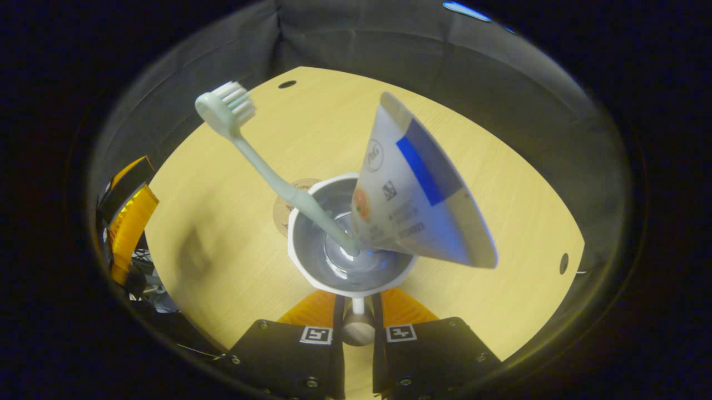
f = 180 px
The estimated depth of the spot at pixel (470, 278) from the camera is 18.2 cm.
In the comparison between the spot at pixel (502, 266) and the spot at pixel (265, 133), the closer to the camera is the spot at pixel (502, 266).
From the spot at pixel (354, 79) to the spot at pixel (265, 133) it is 28.9 cm.
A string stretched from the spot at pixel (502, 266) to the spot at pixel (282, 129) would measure 46.4 cm.
